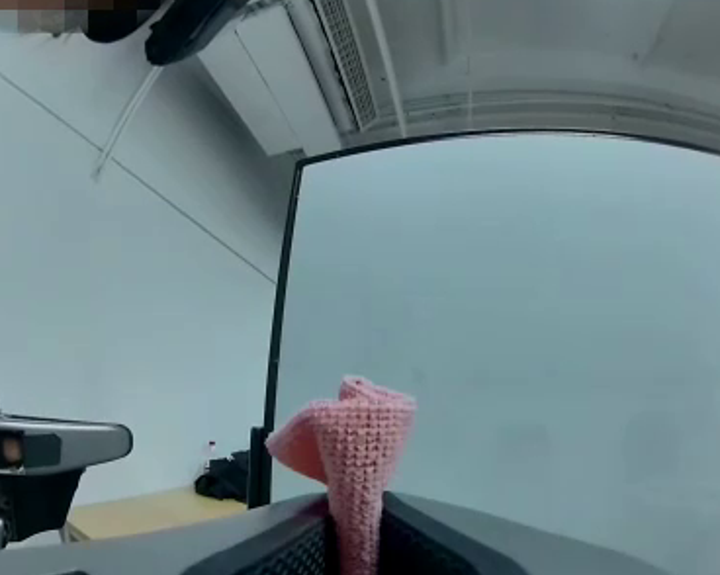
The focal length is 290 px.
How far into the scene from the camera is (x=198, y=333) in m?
1.471

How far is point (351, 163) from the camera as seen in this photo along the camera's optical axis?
0.614 meters

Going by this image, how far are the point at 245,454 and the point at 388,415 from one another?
1.546 metres

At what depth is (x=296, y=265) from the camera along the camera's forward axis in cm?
54.8

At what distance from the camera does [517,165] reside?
1.657 feet

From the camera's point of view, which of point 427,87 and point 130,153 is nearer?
point 130,153

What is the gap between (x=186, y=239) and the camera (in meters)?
1.480

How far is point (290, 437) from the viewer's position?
0.092 meters

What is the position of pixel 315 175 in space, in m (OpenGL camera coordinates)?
(-0.093, 0.242, -0.631)

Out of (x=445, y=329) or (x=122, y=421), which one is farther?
(x=122, y=421)

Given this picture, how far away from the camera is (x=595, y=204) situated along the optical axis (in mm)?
434

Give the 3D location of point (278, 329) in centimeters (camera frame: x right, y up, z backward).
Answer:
(-14.2, -7.1, -50.4)

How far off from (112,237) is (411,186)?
124.5 centimetres

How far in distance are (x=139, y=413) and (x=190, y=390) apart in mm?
315

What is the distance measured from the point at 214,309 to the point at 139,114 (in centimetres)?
110.6

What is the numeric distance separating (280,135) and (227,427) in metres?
1.843

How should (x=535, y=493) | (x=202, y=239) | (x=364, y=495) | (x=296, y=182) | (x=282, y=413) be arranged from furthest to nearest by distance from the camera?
(x=202, y=239)
(x=296, y=182)
(x=282, y=413)
(x=535, y=493)
(x=364, y=495)

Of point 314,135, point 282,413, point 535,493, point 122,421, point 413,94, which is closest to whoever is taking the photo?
point 535,493

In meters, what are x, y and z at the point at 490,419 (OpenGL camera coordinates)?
(0.180, -0.174, -0.353)

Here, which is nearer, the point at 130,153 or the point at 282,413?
the point at 282,413

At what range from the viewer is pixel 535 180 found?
48.2 centimetres

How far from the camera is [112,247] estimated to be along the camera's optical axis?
1059mm

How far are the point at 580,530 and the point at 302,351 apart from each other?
0.501 metres
